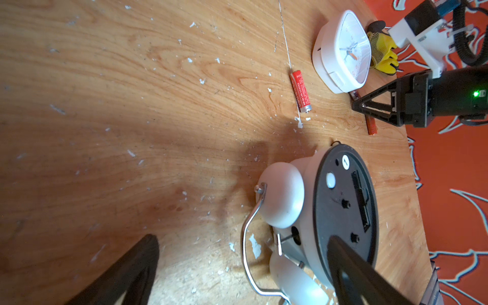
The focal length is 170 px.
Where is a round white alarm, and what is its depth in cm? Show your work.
Position in the image: (341, 54)
Edges: (324, 24), (361, 86)
Size in the image = √((361 - 324)² + (86 - 24)²) = 72 px
Real size ≈ 10.0 cm
Distance = focal length × real size / size in the image = 170 × 10.0 / 72 = 23.6 cm
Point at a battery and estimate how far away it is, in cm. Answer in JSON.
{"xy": [295, 76], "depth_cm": 20.9}
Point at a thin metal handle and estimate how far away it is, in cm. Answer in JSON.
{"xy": [267, 292], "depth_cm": 12.6}
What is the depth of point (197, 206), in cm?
12.6
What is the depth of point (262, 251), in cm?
15.5
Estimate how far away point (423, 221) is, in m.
0.547
